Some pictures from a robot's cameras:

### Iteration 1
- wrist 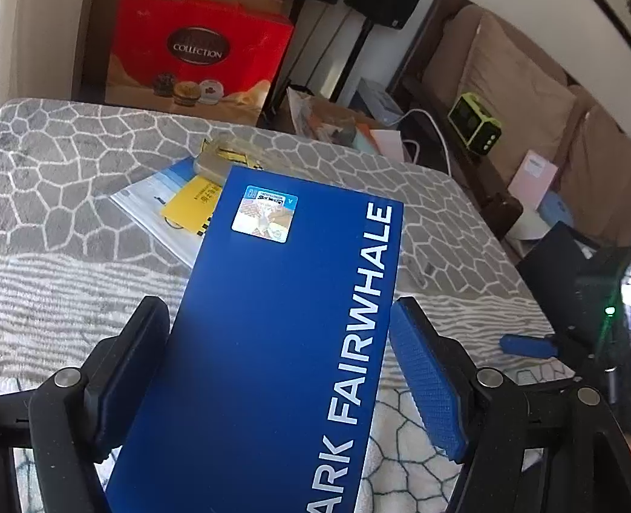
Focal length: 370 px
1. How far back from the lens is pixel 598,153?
122.8 cm

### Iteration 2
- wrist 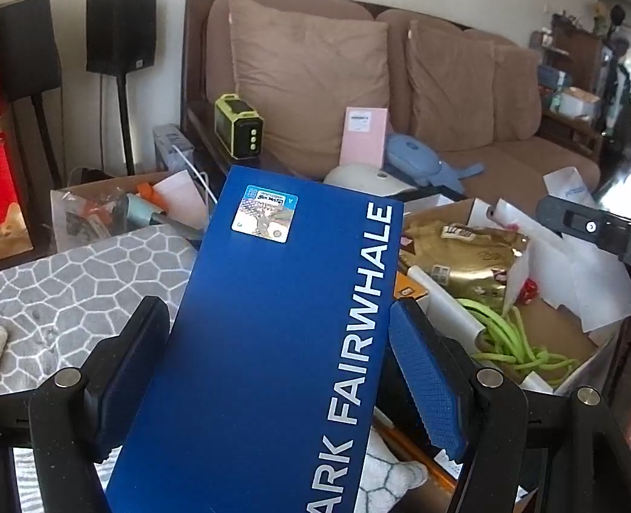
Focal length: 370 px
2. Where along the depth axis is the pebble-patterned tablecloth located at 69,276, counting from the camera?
34.6 cm
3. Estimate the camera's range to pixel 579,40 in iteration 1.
112.5 cm
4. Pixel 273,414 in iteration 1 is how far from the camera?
10.2 cm
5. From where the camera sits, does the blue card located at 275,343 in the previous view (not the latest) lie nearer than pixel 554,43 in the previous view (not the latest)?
yes
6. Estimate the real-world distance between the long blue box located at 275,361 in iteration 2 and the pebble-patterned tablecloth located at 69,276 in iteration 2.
34.7 cm
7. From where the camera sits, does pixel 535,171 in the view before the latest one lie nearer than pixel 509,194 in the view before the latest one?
no
